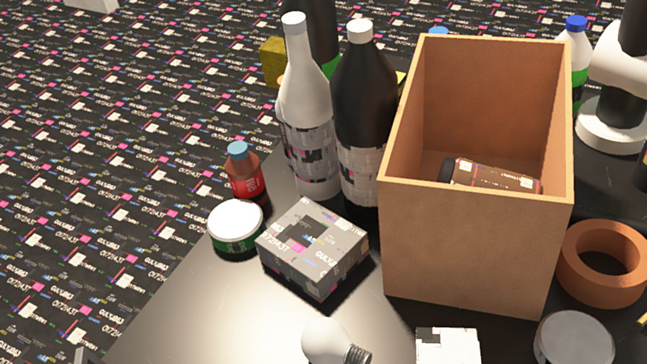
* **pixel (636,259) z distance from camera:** 74 centimeters
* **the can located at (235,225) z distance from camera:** 85 centimeters
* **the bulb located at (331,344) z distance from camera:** 68 centimeters
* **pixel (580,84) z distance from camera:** 94 centimeters
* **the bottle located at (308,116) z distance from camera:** 80 centimeters
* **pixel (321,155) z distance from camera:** 85 centimeters
